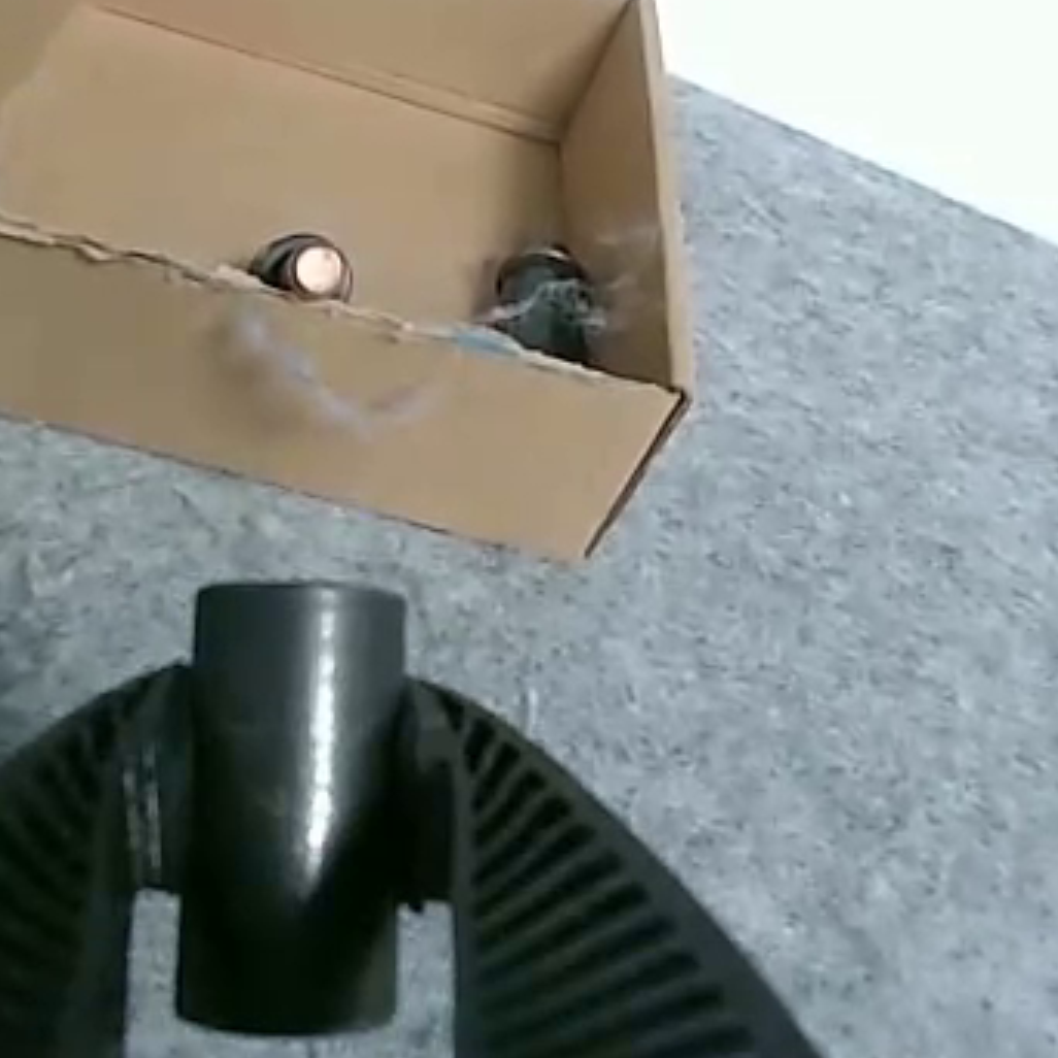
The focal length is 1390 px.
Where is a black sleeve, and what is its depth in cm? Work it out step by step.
Position in the image: (286, 793)
Edges: (276, 583), (276, 1034)
Size in the image = 1034 - 583 = 451 px
Actual size ≈ 3.7 cm
Depth = focal length * actual size / size in the image = 1390 * 3.7 / 451 = 11.4 cm
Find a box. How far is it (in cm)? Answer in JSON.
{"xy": [119, 335], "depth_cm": 24.3}
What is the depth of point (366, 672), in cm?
12.3
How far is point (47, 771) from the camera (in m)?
0.109
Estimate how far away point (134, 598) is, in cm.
24.2
